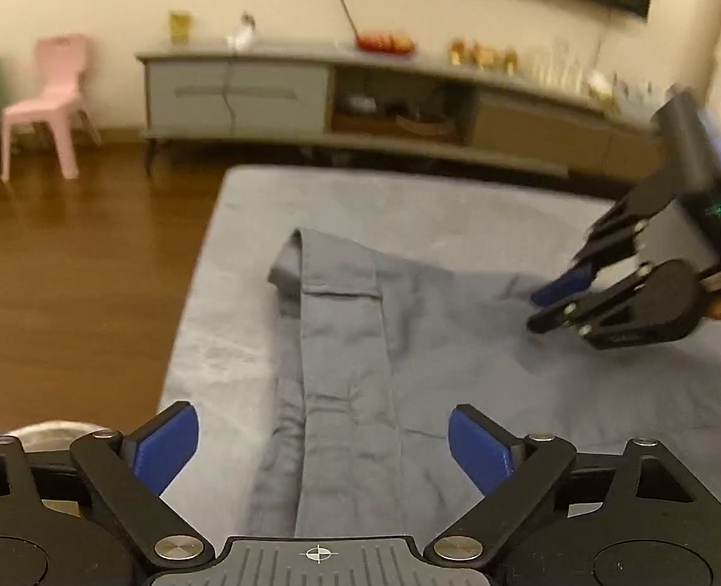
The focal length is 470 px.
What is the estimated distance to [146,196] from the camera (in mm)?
1438

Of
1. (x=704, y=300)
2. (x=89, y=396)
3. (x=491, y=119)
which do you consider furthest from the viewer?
(x=491, y=119)

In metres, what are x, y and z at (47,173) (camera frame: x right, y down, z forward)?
(-1.236, -0.486, 1.525)

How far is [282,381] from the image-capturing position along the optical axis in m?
0.29

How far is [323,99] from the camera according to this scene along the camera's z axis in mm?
1494

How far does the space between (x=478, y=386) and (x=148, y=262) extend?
1.07 m

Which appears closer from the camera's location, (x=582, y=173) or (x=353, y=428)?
(x=353, y=428)

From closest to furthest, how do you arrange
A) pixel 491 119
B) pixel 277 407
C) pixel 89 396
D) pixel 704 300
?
pixel 704 300 < pixel 277 407 < pixel 89 396 < pixel 491 119

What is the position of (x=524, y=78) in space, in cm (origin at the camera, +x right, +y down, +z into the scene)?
(65.5, -84.0, 163.3)

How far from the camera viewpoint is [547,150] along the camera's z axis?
159.5 centimetres

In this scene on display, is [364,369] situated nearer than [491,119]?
Yes

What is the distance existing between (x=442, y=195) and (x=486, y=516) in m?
0.49

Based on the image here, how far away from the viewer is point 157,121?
150.3 cm

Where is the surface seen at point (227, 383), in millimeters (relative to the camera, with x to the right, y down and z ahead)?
(-82, 57, 281)

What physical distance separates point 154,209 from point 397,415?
4.386ft

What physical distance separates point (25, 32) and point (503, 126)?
81.81 inches

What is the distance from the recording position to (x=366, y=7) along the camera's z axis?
160.9cm

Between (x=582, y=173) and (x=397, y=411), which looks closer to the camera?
(x=397, y=411)

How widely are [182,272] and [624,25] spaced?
2.09 metres

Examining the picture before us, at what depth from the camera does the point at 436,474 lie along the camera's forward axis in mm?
244

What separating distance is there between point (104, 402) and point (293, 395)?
684 mm

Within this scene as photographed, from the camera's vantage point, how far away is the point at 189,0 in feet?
5.01

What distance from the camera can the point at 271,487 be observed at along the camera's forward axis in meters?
0.23
